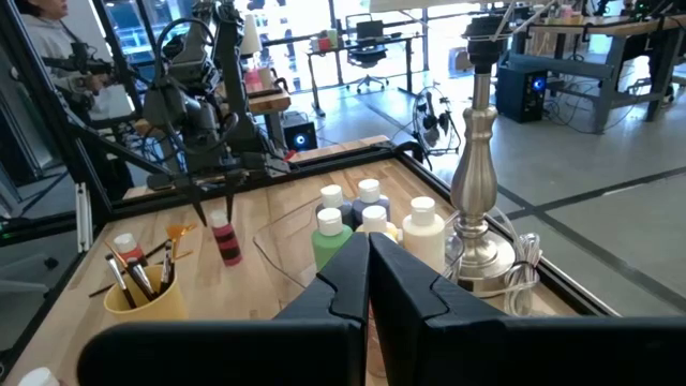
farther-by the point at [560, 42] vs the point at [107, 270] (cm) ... 249
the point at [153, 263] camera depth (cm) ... 64
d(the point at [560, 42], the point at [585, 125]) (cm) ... 80
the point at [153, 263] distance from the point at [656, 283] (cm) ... 190
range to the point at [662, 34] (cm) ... 255
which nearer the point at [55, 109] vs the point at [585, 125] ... point at [55, 109]
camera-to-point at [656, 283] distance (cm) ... 147
